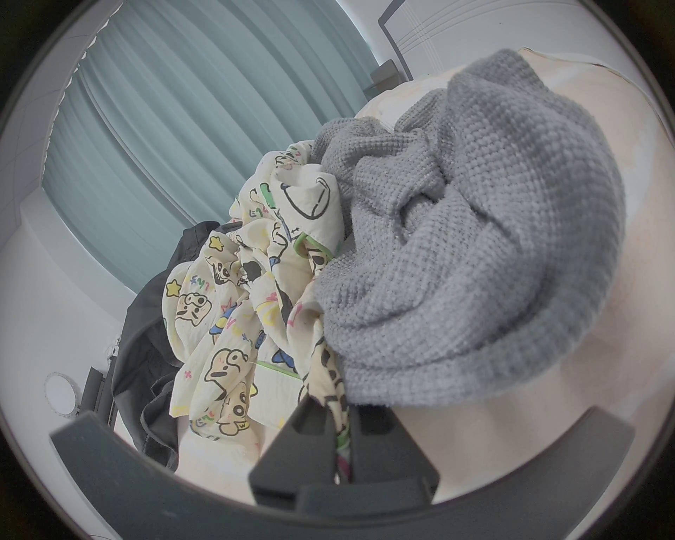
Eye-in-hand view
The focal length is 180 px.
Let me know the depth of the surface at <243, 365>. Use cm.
The depth of the surface at <243, 365> is 13.3 centimetres.

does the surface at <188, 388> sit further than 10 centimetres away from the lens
Yes

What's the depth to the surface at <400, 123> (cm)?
The surface at <400, 123> lies at roughly 10.4 centimetres from the camera.

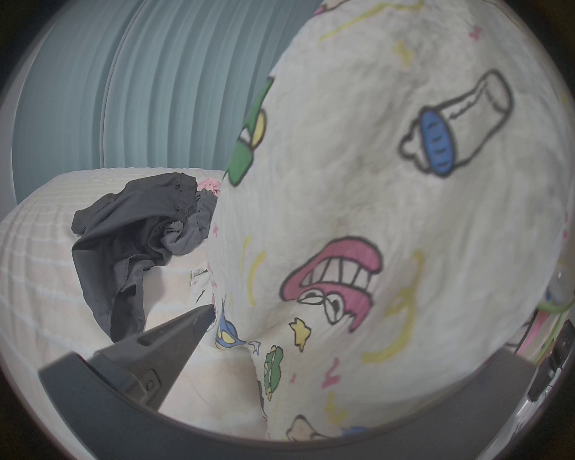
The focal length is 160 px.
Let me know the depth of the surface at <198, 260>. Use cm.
The depth of the surface at <198, 260> is 27.1 centimetres.

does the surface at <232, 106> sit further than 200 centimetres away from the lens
No

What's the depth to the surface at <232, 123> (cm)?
The surface at <232, 123> lies at roughly 111.3 centimetres from the camera.

